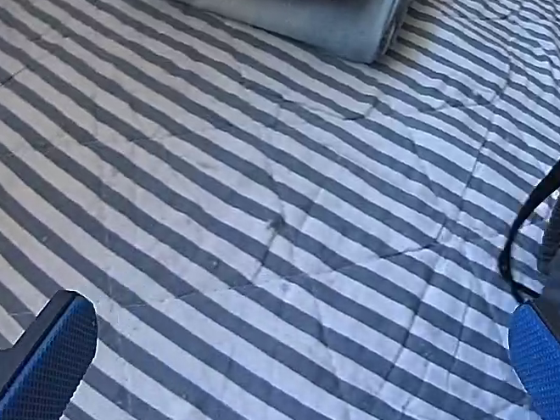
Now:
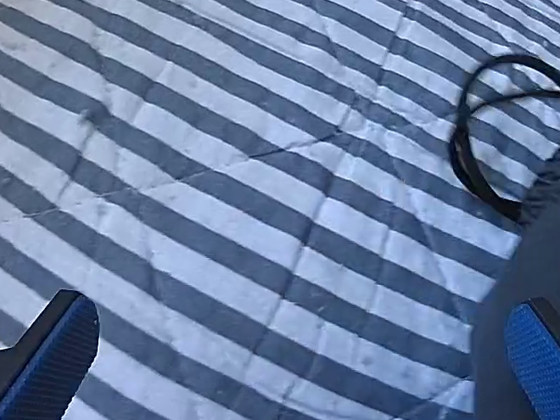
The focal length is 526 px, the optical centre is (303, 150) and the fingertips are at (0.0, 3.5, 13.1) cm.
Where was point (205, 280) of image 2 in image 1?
[355, 333]
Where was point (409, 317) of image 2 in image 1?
[479, 362]
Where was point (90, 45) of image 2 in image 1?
[265, 171]
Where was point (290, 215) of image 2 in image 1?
[407, 295]
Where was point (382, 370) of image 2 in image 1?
[463, 393]
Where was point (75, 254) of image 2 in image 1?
[268, 314]
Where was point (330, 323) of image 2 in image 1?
[432, 363]
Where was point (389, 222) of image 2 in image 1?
[468, 302]
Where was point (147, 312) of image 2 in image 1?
[319, 353]
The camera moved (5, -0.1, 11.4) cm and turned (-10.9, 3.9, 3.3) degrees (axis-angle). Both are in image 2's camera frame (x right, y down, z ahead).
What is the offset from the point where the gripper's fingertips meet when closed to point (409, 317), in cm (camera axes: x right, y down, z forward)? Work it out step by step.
Same point in image 1: (479, 362)
Lens distortion: too large to triangulate
Depth by eye: about 19.7 cm
Right of the camera: about 4.2 cm
Down from the camera: about 6.6 cm
Offset = (right, down, depth) - fingertips = (4.2, 6.6, 19.7) - (0.0, 3.5, 13.1) = (4.2, 3.1, 6.6) cm
Would closing now pinch that exact spot? no
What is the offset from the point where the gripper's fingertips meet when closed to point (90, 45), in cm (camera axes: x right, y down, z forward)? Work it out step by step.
Same point in image 1: (265, 171)
Lens distortion: too large to triangulate
Depth by eye: about 22.9 cm
Right of the camera: about -10.0 cm
Down from the camera: about -4.9 cm
Offset = (right, down, depth) - fingertips = (-10.0, -4.9, 22.9) - (0.0, 3.5, 13.1) = (-10.0, -8.4, 9.8) cm
Would closing now pinch that exact spot? no
